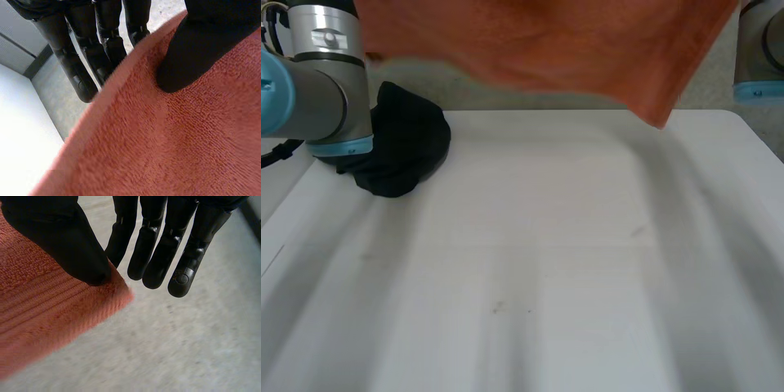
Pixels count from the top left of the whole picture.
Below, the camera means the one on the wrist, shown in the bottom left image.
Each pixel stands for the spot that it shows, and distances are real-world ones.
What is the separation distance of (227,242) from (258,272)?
236mm

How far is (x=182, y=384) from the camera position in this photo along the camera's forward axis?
572mm

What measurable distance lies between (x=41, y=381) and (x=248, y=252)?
1015 mm

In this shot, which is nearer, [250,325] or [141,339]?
[141,339]

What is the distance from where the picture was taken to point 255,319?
736 mm

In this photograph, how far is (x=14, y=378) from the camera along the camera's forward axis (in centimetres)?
38.5

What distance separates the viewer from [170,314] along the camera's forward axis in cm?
61.2

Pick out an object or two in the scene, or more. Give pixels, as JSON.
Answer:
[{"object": "towel", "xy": [41, 311]}]

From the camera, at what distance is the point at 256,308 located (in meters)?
0.753

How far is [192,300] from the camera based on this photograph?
655 mm

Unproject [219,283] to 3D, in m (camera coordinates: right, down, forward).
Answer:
(0.402, -0.038, 0.705)

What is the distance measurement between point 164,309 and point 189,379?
271 mm

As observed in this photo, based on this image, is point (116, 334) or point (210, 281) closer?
point (116, 334)

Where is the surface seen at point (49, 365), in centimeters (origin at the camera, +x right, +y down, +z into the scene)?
(-21.1, 19.2, 42.3)

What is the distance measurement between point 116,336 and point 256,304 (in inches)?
27.47

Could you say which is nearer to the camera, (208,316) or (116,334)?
(116,334)

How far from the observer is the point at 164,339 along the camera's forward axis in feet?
1.900

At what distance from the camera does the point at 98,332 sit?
0.499m
